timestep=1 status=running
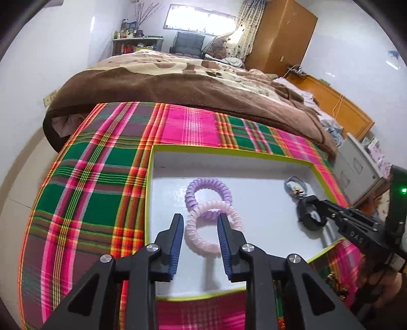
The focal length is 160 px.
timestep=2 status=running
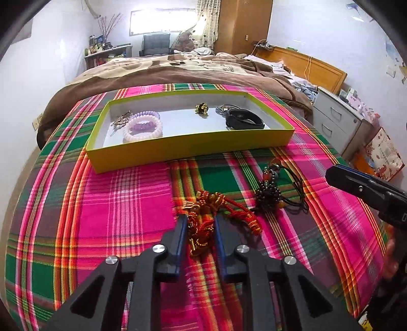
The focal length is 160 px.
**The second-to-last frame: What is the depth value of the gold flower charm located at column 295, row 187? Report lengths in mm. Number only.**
213

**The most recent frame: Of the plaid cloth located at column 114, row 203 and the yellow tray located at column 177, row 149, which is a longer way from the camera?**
yellow tray

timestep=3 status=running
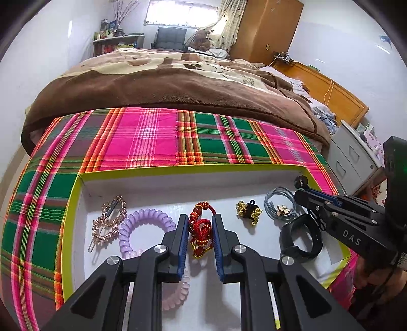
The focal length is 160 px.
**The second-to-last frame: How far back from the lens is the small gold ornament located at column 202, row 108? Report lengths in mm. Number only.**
244

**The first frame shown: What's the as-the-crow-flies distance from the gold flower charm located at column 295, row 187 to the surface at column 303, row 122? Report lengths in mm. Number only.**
751

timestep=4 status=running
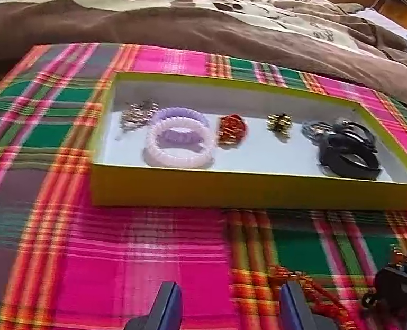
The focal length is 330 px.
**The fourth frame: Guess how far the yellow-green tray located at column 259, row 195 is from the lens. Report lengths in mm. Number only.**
217

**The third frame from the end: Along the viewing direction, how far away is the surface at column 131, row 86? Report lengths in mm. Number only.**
573

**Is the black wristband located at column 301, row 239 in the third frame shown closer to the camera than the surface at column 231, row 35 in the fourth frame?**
Yes.

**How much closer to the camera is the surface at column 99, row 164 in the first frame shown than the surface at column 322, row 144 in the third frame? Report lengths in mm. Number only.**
569

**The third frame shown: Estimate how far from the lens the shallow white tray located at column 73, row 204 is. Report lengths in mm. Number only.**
96

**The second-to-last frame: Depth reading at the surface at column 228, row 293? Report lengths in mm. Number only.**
104

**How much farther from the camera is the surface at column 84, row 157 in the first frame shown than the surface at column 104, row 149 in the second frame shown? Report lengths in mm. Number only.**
31

